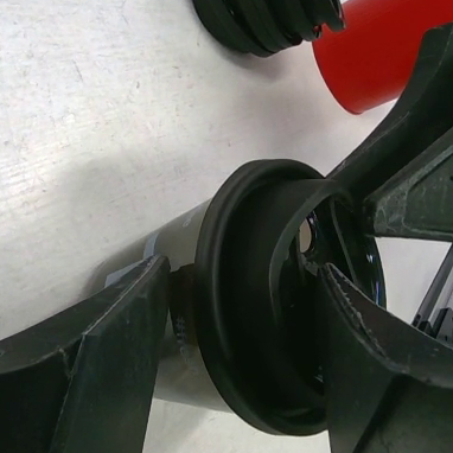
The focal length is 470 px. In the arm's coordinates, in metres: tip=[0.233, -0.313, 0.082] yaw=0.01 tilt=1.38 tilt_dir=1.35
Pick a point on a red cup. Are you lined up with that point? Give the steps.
Red cup: at (367, 61)
Going straight down, the gripper lands at: (239, 271)
Gap right in the image ≈ 0.213 m
Gap up in the image ≈ 0.252 m
Image right, in the arm's axes = (cos(yaw), sin(yaw)) = (cos(0.01), sin(0.01)) = (1.000, 0.010)
Image up, in the arm's axes = (-sin(yaw), cos(yaw)) = (-0.010, 1.000)
Move = gap right × image right + gap up × image up = 0.213 × (1.000, 0.010) + 0.252 × (-0.010, 1.000) = (0.210, 0.254) m
New position = tip + move = (0.233, -0.313) + (0.210, 0.254) = (0.443, -0.059) m
Length of the move = √(0.210² + 0.254²) = 0.330 m
Lined up (within 0.02 m)? 0.330 ≥ 0.02, so no
